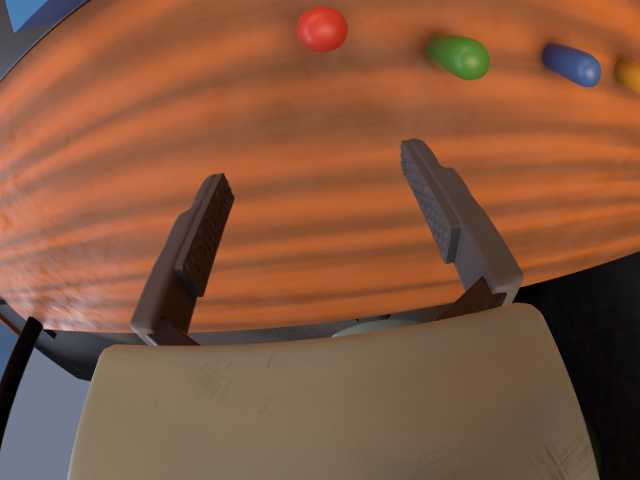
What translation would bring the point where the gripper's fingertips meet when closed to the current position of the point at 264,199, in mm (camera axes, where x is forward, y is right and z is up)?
(110, -43, 2)

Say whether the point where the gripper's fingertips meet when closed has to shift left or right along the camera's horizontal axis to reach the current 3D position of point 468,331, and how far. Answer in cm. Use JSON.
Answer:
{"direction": "right", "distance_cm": 2.5}

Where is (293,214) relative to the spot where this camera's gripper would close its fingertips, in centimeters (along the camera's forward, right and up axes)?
(12.2, -2.0, -1.0)

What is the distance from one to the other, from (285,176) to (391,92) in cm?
10.3

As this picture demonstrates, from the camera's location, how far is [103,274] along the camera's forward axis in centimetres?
30.6

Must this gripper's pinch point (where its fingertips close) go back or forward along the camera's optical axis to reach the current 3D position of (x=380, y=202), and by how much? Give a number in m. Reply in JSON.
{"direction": "forward", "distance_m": 0.115}

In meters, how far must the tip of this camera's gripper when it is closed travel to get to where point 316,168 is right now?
0.095

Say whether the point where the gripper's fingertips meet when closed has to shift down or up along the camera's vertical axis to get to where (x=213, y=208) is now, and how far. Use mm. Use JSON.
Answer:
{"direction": "down", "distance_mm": 19}

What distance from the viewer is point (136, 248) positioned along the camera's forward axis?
0.276 m

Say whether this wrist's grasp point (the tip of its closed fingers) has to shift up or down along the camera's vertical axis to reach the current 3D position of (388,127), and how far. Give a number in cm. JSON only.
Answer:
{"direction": "up", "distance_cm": 4.9}

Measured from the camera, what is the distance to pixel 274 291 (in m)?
0.325

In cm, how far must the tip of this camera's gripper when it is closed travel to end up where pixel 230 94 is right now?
10.2

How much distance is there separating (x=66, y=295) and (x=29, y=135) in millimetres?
284

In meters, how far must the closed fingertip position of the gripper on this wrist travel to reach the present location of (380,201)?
0.126

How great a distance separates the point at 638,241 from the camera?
0.292m

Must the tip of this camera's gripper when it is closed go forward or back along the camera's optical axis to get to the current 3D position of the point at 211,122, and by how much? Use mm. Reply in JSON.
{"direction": "forward", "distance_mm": 62}

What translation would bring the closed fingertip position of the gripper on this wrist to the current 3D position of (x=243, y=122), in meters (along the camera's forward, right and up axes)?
(0.064, -0.051, 0.052)

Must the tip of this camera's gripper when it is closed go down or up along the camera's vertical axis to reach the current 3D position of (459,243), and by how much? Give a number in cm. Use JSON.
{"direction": "down", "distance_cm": 3.3}

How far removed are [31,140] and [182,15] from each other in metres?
0.201

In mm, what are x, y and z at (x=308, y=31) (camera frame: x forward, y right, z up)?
(116, -5, 99)
